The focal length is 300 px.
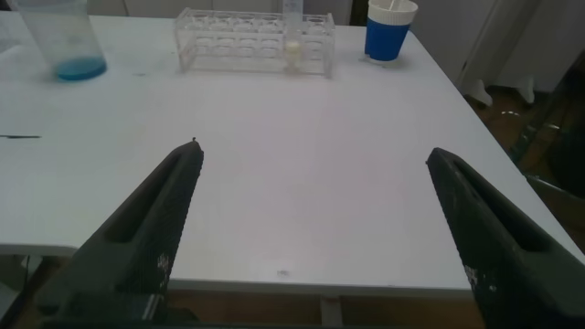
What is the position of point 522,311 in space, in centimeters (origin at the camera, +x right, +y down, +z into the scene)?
(5.6, 3.5, 7.1)

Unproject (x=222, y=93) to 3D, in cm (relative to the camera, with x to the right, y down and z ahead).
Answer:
(-9.7, -10.6, 42.7)

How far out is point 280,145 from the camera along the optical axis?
0.350 metres

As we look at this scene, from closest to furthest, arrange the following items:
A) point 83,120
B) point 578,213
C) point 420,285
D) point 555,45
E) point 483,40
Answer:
point 420,285, point 83,120, point 578,213, point 483,40, point 555,45

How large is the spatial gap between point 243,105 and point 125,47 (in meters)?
0.290

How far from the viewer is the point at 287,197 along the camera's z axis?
0.294 meters

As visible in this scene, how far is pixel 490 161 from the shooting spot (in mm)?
341

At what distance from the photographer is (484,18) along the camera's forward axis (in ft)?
4.449

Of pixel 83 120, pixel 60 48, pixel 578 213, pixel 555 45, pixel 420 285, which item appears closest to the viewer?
pixel 420 285

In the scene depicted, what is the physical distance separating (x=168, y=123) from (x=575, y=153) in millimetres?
1575

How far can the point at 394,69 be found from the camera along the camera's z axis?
0.499 meters

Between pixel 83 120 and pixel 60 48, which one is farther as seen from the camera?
pixel 60 48

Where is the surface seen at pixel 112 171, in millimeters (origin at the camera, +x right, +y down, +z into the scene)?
(-187, 4, 312)

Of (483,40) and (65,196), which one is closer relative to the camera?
(65,196)

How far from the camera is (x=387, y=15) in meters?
0.454

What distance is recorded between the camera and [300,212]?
0.922ft

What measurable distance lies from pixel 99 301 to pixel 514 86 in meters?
2.278

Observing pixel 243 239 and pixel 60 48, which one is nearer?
pixel 243 239

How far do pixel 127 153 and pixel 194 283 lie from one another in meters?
0.180

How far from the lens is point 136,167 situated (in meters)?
0.316

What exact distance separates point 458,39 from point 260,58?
137.4cm

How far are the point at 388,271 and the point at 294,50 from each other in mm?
344

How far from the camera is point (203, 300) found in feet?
0.803
